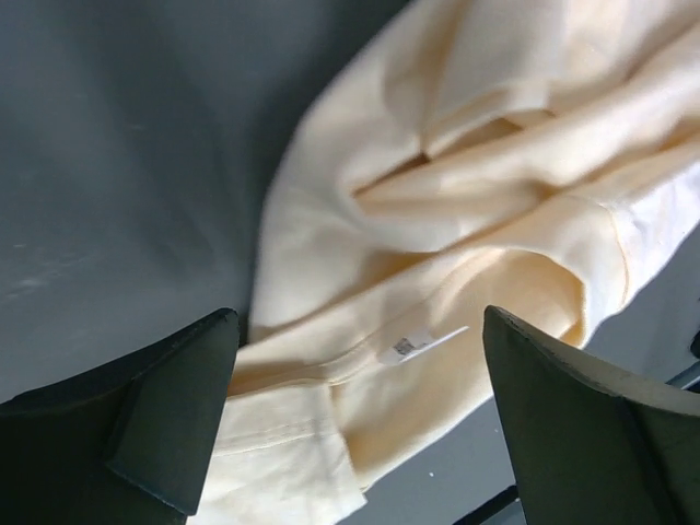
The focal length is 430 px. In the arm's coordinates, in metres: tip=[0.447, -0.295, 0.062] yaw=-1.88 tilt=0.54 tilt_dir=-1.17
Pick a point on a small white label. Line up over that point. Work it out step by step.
Small white label: at (421, 342)
Going straight down, the gripper lands at: (339, 292)
Gap right in the image ≈ 0.028 m
Gap up in the image ≈ -0.023 m
Image right, in the arm's axes = (cos(yaw), sin(yaw)) = (cos(-1.88), sin(-1.88)) = (-0.304, -0.953)
Image up, in the arm's axes = (-sin(yaw), cos(yaw)) = (0.953, -0.304)
Move = gap right * image right + gap up * image up = 0.028 * (-0.304, -0.953) + (-0.023) * (0.953, -0.304) = (-0.030, -0.020) m
Target = tip + move = (0.447, -0.295) + (-0.030, -0.020) = (0.417, -0.315) m
Distance to move = sqrt((-0.030)^2 + (-0.020)^2) = 0.036 m
Already lined up (within 0.02 m)? 0.036 >= 0.02, so no
